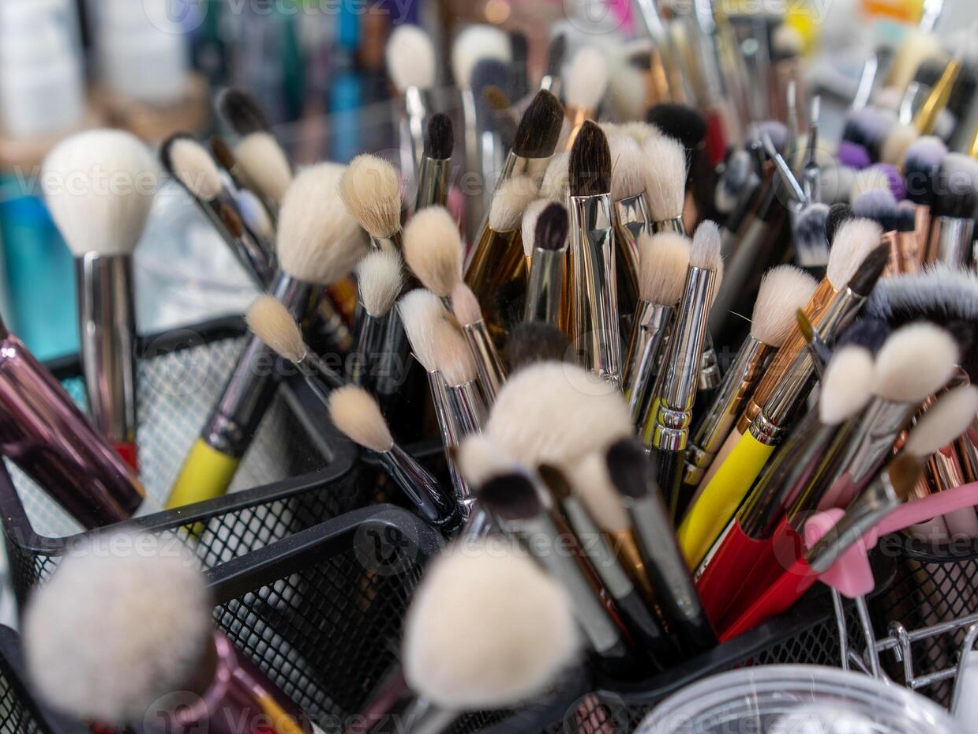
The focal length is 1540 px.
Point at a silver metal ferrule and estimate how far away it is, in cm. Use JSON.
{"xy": [107, 343], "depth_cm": 40.3}
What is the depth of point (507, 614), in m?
0.272
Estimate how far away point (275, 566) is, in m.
0.340
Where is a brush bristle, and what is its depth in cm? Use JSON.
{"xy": [119, 627], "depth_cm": 27.9}
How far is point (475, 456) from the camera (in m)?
0.291
